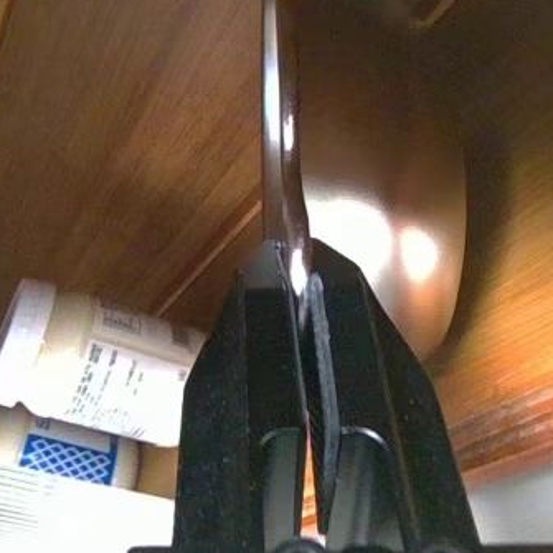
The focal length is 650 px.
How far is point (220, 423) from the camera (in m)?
0.075
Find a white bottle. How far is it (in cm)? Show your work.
Location: (104, 370)
Opposite edges: (77, 423), (111, 305)
Size in the image = sqrt((111 - 77)**2 + (423 - 305)**2) = 123 px
True size ~ 5.5 cm
Distance from the camera = focal length * true size / size in the image = 650 * 5.5 / 123 = 29.1 cm
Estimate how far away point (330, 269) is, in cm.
9.5
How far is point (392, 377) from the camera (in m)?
0.078
